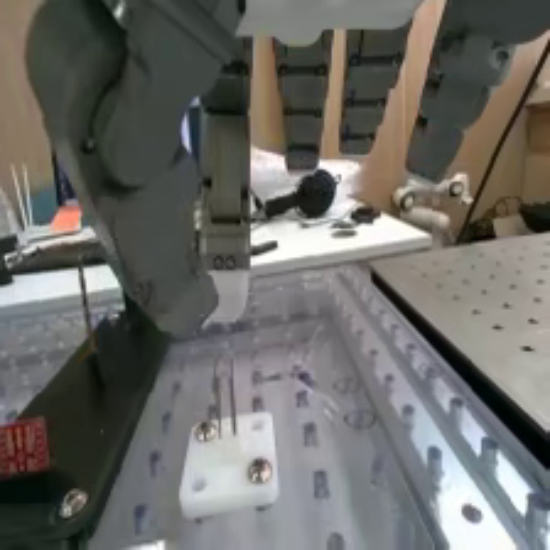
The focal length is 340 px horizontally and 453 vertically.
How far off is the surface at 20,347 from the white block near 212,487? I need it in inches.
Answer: 9.8
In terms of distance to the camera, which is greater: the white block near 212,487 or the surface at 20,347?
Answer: surface at 20,347
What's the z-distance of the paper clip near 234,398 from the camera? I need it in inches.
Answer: 7.1
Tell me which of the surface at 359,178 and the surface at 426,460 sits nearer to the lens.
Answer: surface at 426,460
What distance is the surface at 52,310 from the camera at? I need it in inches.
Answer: 24.5
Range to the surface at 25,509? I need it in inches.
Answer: 5.4
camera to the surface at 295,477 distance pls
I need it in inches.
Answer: 5.6
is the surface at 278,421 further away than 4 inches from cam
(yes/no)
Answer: Yes.
